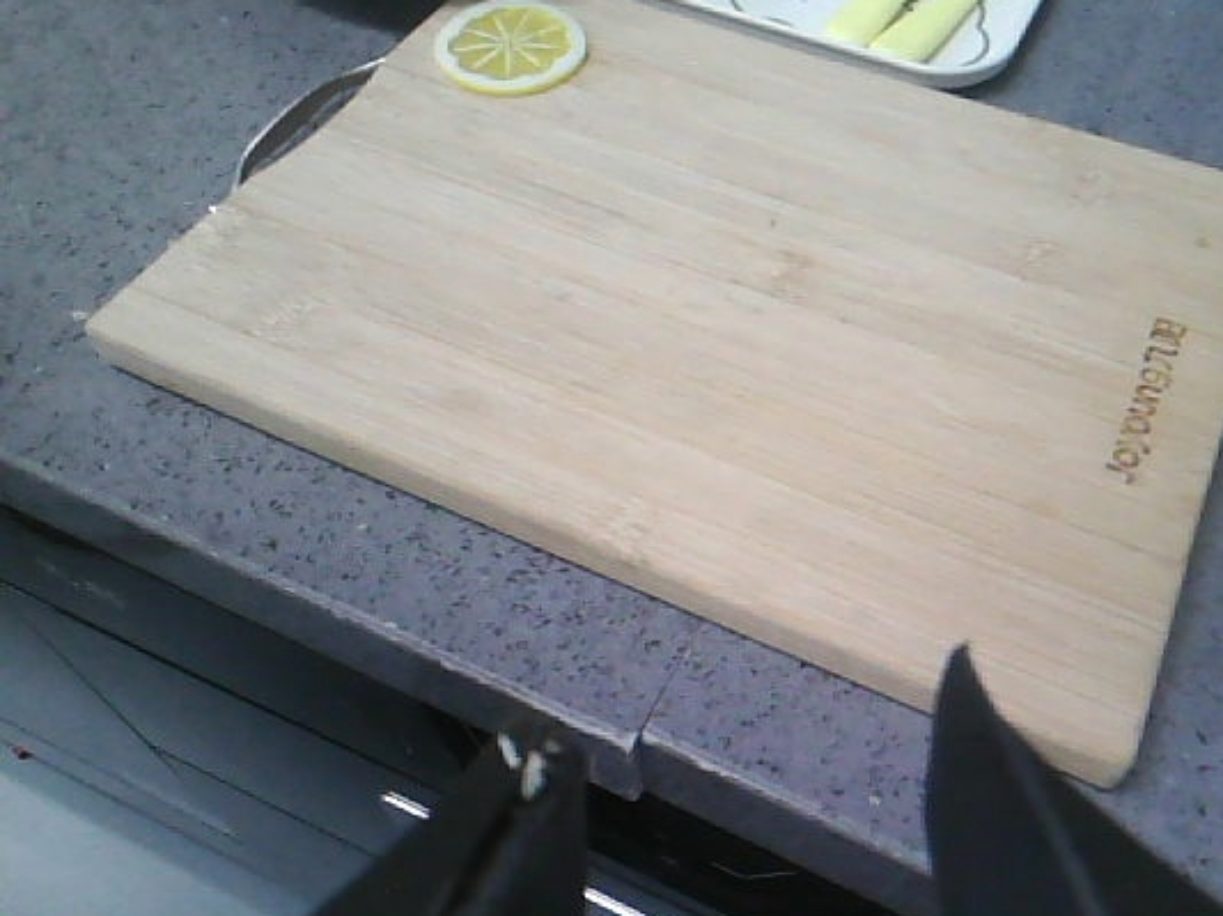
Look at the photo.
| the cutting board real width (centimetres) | 32 |
